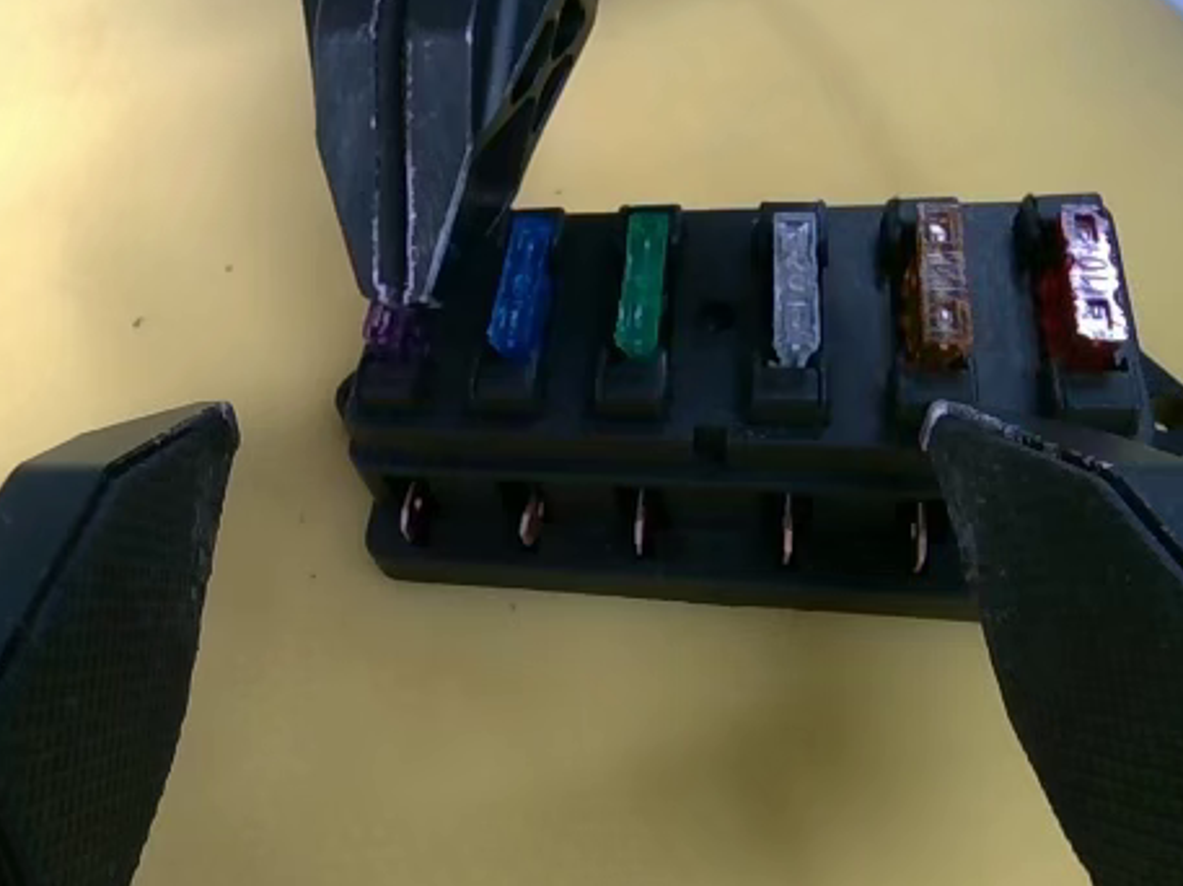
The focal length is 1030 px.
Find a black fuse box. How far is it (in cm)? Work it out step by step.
Pixel: (715, 472)
Edge pixels: (765, 207), (777, 605)
Span in the image = sqrt((777 - 765)^2 + (605 - 207)^2) = 398 px
Actual span: about 4.7 cm
Distance from the camera = focal length * actual span / span in the image = 1030 * 4.7 / 398 = 12.2 cm
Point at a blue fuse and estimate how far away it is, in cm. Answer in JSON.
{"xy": [524, 281], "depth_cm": 11.7}
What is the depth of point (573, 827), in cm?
11.4
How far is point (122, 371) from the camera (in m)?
0.158
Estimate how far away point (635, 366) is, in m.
0.112
